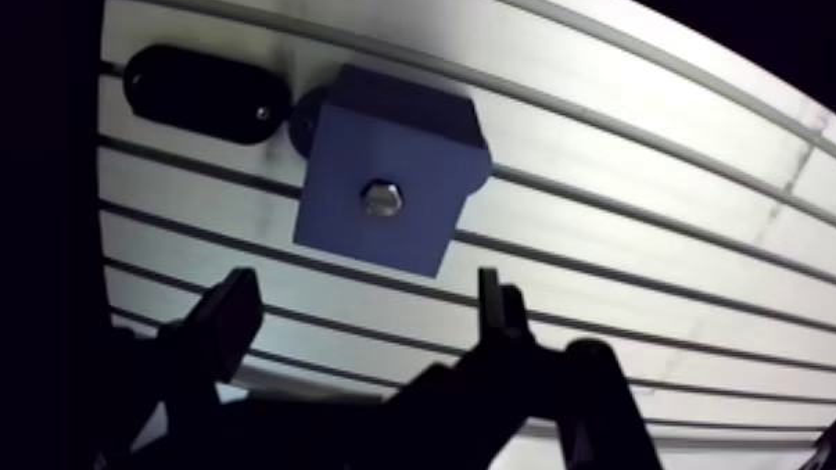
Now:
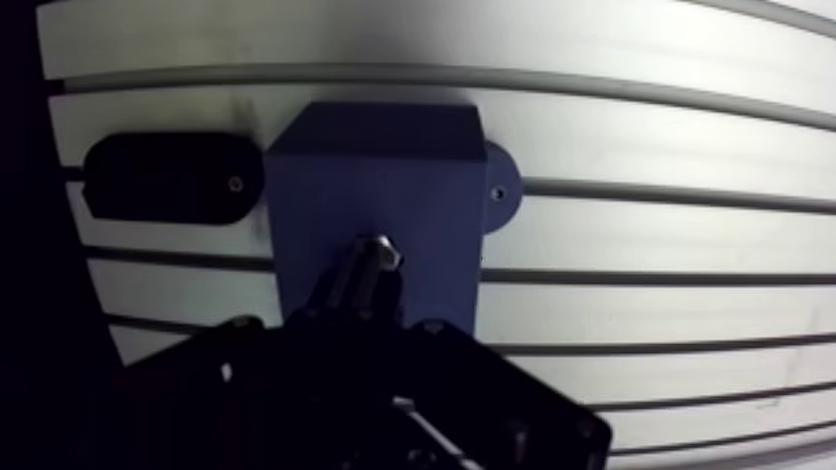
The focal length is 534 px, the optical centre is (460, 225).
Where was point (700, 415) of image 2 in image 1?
hidden
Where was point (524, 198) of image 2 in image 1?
[490, 179]
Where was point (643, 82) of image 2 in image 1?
[602, 112]
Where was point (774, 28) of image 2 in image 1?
[714, 96]
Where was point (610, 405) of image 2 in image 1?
hidden
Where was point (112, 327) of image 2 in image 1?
[103, 212]
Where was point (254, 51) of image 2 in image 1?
[309, 11]
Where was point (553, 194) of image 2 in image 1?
[512, 180]
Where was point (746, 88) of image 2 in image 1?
[680, 135]
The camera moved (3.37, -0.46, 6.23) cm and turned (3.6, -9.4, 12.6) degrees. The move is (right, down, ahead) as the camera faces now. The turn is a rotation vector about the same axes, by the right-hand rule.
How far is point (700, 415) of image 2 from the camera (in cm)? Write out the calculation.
In image 1: hidden, so can't triangulate
Estimated depth ≈ 33.0 cm
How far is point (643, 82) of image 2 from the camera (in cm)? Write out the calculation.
In image 1: (602, 112)
Lens distortion: too large to triangulate
Estimated depth ≈ 22.5 cm
